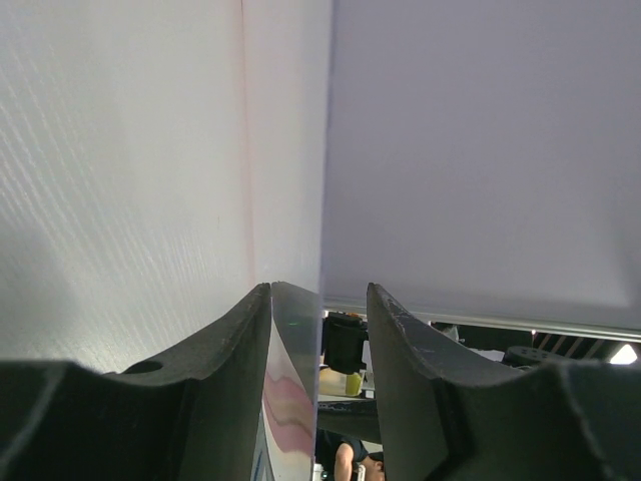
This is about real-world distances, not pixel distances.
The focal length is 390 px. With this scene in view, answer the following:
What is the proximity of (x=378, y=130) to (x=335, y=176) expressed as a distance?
129mm

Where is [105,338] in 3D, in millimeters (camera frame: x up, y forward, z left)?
(-37, 140, 79)

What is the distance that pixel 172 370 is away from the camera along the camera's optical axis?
0.224 feet

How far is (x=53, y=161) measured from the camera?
110 millimetres

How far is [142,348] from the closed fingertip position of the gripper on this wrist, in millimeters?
85

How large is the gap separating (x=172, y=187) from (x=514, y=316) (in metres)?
0.992

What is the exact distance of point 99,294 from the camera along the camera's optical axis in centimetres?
13.5

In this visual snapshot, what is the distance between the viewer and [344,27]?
650 millimetres

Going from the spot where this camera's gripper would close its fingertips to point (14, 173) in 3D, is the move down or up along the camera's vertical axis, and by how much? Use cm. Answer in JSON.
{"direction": "up", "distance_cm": 3.3}

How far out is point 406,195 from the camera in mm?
822

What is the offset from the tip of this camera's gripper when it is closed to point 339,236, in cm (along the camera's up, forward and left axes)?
(1.7, 74.5, -3.4)

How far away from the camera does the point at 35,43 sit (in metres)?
0.101

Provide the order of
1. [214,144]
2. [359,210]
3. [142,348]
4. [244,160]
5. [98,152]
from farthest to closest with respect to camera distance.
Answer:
[359,210]
[244,160]
[214,144]
[142,348]
[98,152]

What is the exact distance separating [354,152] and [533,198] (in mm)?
381

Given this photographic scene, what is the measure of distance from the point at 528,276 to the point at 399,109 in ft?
1.661

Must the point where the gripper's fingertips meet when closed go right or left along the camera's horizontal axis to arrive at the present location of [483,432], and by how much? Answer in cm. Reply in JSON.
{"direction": "right", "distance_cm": 2.3}

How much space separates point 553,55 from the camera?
0.654 metres

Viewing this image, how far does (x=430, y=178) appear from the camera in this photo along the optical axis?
79.6 centimetres

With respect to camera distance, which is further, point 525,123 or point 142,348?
point 525,123

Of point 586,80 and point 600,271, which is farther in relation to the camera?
point 600,271

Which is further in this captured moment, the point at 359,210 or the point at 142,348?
the point at 359,210

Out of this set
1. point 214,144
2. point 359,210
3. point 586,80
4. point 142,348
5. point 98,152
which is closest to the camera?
point 98,152

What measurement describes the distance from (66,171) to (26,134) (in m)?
0.017

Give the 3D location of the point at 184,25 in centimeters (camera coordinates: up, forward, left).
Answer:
(10.0, 18.5, 6.7)

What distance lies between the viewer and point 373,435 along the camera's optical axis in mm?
210

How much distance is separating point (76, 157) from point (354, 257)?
0.817m

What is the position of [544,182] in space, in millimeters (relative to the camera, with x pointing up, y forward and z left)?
(107, 780, -440)
